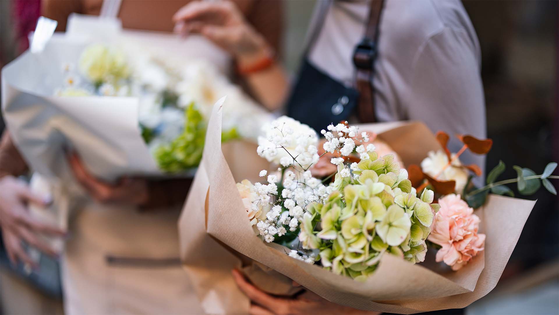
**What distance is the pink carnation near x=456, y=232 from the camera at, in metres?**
0.475 metres

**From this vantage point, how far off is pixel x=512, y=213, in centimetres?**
49.7 centimetres

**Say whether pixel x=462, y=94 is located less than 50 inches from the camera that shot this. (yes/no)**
yes

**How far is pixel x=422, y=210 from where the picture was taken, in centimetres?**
41.2 centimetres

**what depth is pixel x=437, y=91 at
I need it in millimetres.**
599 millimetres

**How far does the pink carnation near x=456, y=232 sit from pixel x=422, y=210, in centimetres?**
8.6 centimetres

